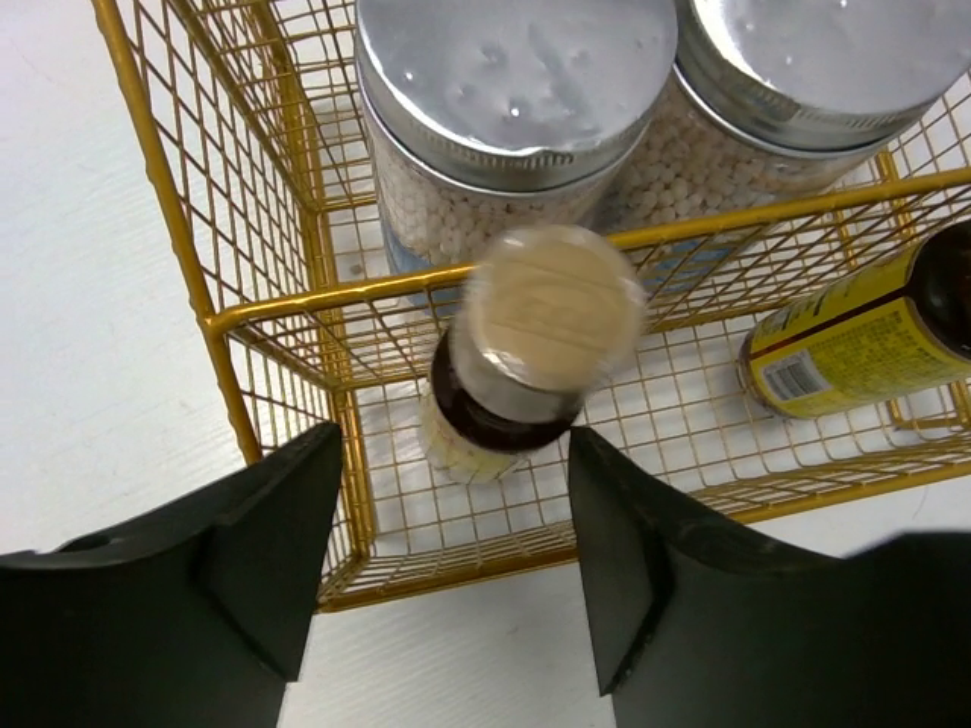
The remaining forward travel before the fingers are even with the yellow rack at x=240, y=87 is 3.6 inches.
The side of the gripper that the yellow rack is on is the left.
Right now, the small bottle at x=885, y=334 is 4.7 inches from the gripper tips.
